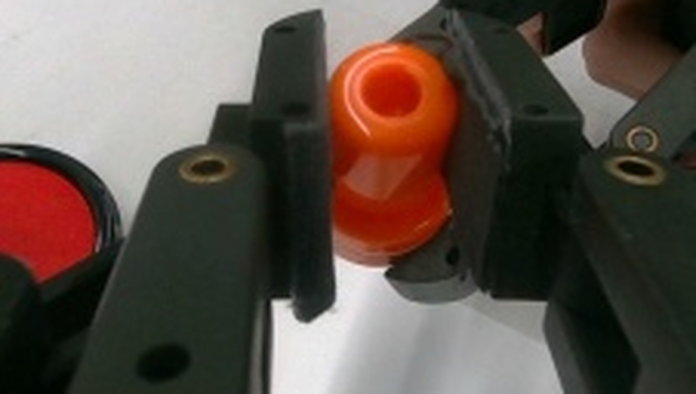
From the viewpoint of this photo, the spot at (284, 109) is 8.2 cm away.
From the viewpoint of this photo, the orange stamp @ (389, 149) is 9.7 cm away.
From the viewpoint of this photo, the spot at (204, 164) is 7.7 cm away.
From the viewpoint of this photo, the spot at (648, 127) is 11.0 cm away.
From the viewpoint of this photo, the spot at (432, 278) is 10.7 cm away.
